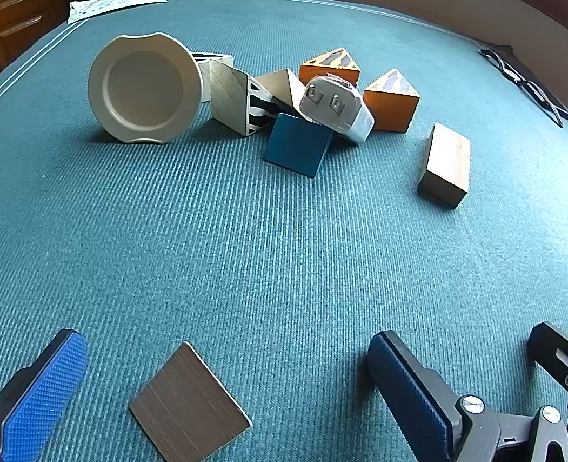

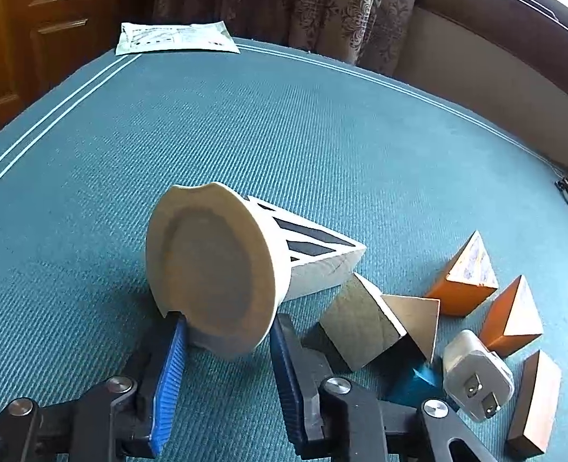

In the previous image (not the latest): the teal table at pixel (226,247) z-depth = 134 millimeters
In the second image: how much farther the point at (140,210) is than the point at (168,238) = 52 millimeters
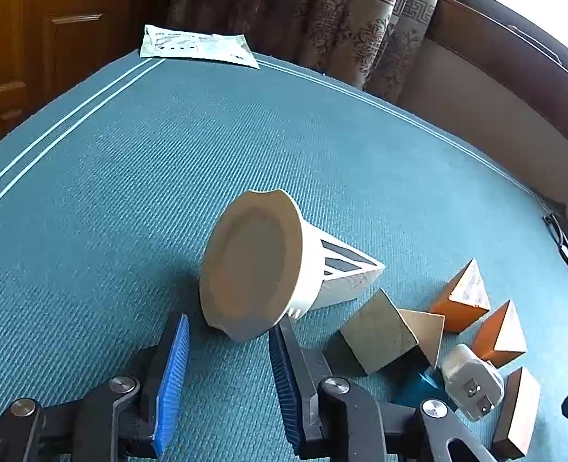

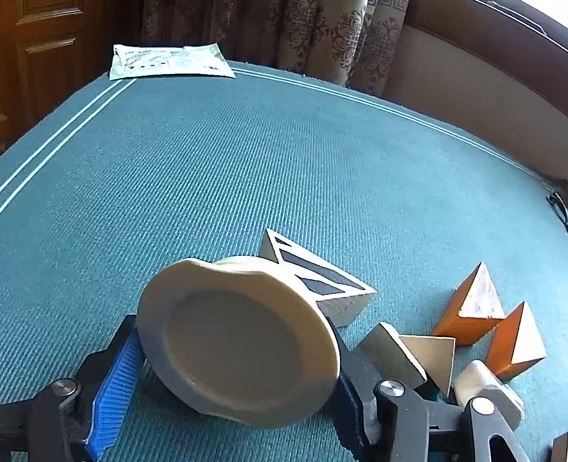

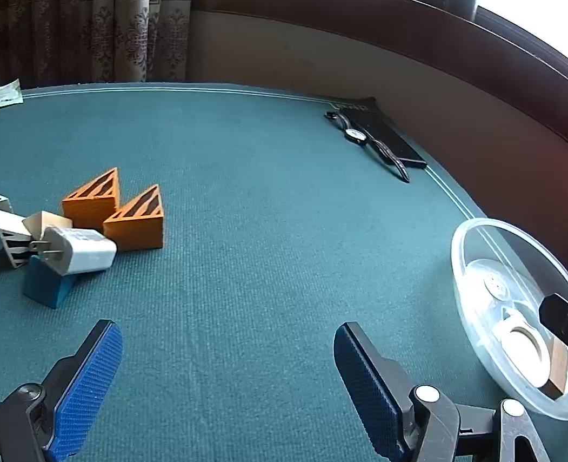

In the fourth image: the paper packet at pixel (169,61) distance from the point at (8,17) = 601 millimeters
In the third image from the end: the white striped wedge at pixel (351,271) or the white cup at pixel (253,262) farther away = The white striped wedge
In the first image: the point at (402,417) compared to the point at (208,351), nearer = The point at (402,417)
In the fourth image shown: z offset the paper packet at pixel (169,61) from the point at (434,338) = 210 millimeters
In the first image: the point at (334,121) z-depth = 153 millimeters
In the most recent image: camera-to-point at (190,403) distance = 151 millimeters
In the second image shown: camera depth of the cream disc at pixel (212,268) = 108 millimeters
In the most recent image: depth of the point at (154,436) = 131 millimeters
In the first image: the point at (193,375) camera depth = 84 millimeters
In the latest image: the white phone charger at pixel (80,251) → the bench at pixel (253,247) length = 126 millimeters
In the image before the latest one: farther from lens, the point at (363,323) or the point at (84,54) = The point at (84,54)
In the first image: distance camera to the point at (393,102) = 188 millimeters
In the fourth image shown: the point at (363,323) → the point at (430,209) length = 140 millimeters
